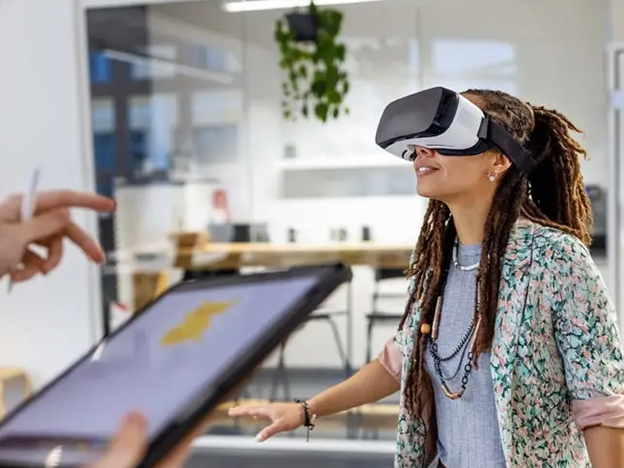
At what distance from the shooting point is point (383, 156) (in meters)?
5.05

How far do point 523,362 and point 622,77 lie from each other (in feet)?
12.5

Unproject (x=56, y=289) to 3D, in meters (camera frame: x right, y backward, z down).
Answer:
(-1.56, -5.62, 0.34)

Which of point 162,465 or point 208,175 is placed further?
point 208,175

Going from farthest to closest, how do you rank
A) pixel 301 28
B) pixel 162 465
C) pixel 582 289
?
1. pixel 301 28
2. pixel 582 289
3. pixel 162 465

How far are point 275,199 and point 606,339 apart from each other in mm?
3762

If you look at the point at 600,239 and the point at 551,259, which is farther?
the point at 600,239

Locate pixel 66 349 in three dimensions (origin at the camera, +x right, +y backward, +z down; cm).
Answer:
(-151, -561, 71)

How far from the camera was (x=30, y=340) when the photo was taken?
5663mm

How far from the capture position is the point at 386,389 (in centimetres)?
190

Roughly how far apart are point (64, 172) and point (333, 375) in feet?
6.66

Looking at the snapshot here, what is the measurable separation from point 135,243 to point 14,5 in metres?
1.57

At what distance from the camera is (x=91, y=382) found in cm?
76

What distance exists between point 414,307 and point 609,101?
3.62 m

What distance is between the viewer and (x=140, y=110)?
549cm

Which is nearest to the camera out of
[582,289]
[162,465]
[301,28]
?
[162,465]

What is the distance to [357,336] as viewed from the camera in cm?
513

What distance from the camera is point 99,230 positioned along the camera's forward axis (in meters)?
5.60

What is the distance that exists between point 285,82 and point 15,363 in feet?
7.94

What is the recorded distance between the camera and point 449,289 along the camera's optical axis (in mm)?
1791

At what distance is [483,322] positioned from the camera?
164 centimetres

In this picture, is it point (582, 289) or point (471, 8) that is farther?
point (471, 8)

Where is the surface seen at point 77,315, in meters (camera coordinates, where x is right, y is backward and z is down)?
(-1.43, -5.61, 0.50)
